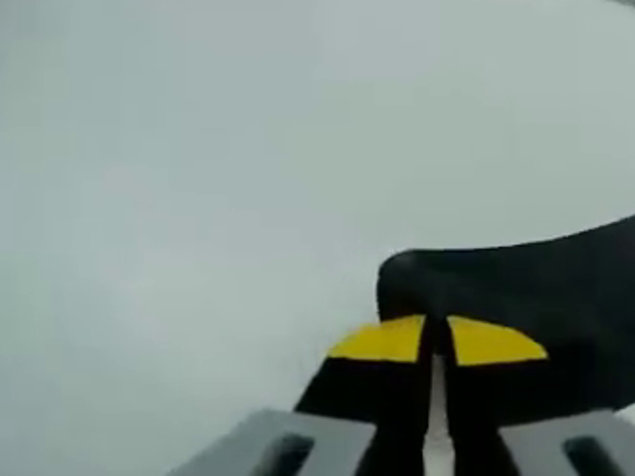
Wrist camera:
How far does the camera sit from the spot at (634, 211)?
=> Roughly 0.231 m.
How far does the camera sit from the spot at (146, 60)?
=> Roughly 0.341 m.
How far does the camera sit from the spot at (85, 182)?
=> Roughly 0.241 m.
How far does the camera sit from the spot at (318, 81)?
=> Roughly 0.323 m.
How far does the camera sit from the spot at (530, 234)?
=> Roughly 0.222 m.
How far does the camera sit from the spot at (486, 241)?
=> Roughly 0.220 m.
